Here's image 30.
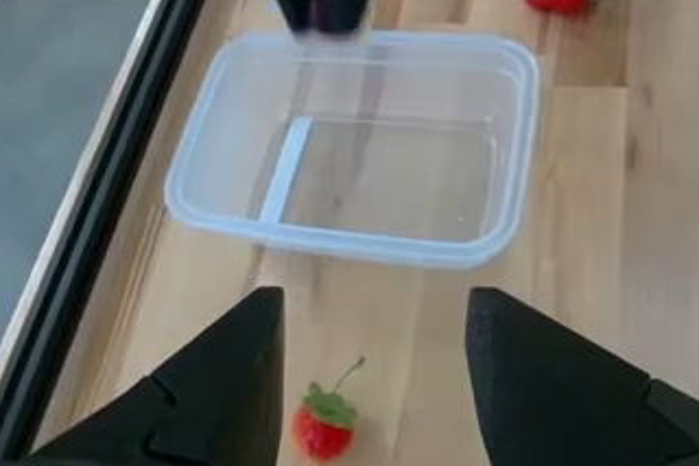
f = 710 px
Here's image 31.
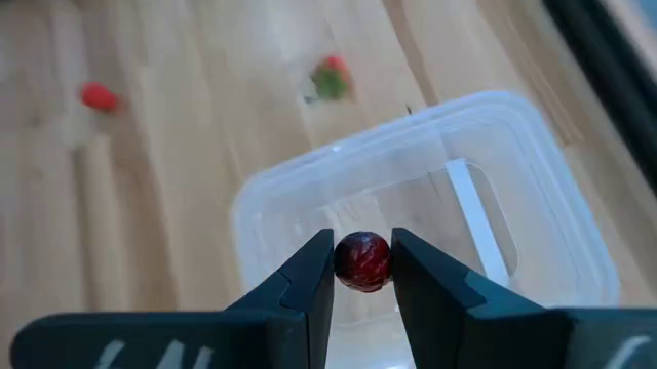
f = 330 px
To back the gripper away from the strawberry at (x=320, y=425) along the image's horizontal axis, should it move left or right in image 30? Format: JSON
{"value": "right"}
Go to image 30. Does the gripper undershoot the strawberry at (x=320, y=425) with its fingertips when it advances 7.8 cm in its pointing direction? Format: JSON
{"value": true}
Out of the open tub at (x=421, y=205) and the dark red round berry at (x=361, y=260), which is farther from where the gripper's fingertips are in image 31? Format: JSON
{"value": "open tub"}
